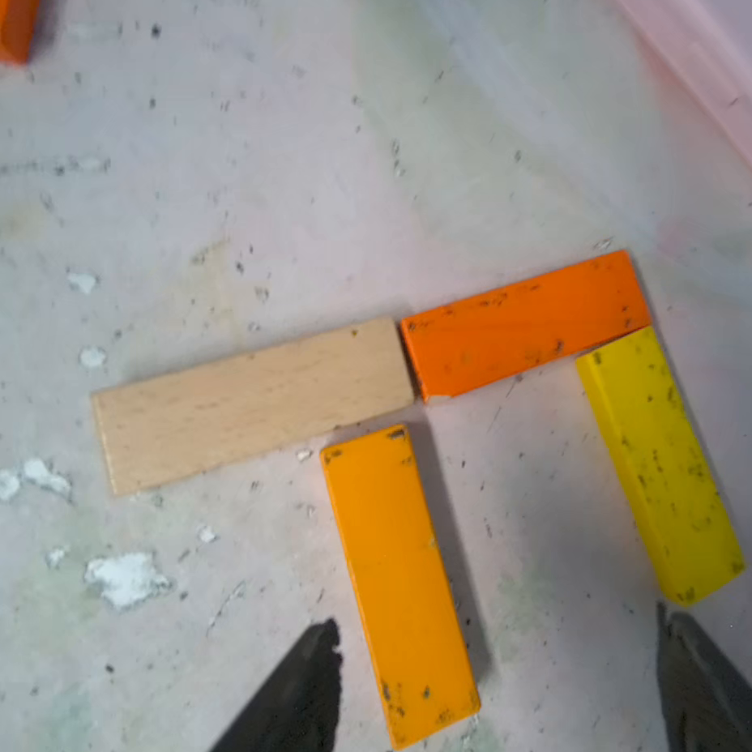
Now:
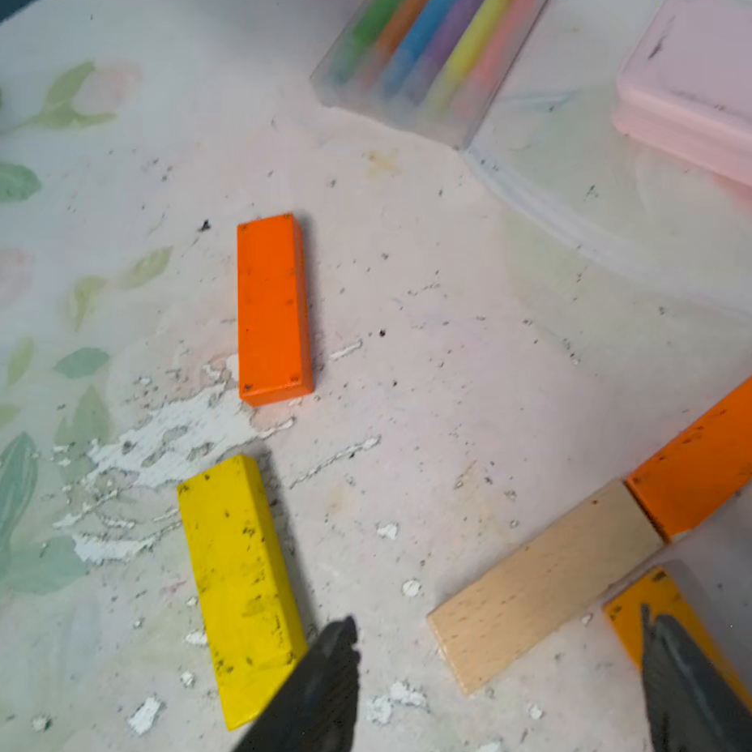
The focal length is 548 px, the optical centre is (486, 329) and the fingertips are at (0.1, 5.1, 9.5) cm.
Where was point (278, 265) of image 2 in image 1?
out of view
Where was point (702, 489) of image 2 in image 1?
[479, 359]
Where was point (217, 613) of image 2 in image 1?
out of view
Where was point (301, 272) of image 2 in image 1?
out of view
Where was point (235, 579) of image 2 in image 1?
out of view
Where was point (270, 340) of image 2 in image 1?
out of view
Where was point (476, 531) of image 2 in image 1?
[203, 321]
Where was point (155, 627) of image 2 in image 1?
out of view
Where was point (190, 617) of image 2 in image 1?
out of view
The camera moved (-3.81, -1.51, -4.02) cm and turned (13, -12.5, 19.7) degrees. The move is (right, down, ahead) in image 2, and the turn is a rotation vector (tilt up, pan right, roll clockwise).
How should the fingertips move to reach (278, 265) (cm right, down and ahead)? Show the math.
Match in image 1: out of view, so can't triangulate
Depth by eye ≈ 27.1 cm
Right of the camera ≈ -10.4 cm
Down from the camera ≈ -3.0 cm
From the fingertips = (right, down, depth) - fingertips = (-10.4, -3.0, 27.1) - (0.1, 5.1, 9.5) = (-10.5, -8.1, 17.6) cm
Would the fingertips close on that exact spot? no
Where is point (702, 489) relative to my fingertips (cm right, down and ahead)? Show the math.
Match in image 1: (479, 359)
Lens distortion: small
With the camera's turn undone = (479, 359) rotated by (-13, 12.5, -19.7) degrees = (634, 467)
Disparity in x = 634 - 702 = -68 px
Pixels from centre = 634 - 486 = 148 px
Depth = (focal length · move right - pixels from centre · move ahead) / disparity = (548 · (-3.81) - 148 · (-4.02)) / (-68) = (-2087.88 - (-594.96)) / (-68) = -1492.92 / (-68) = 22.0 cm
Right of the camera ≈ 8.7 cm
Down from the camera ≈ 6.0 cm
From the fingertips = (right, down, depth) - fingertips = (8.7, 6.0, 22.0) - (0.1, 5.1, 9.5) = (8.6, 0.9, 12.5) cm
Would the fingertips close on that exact spot? no
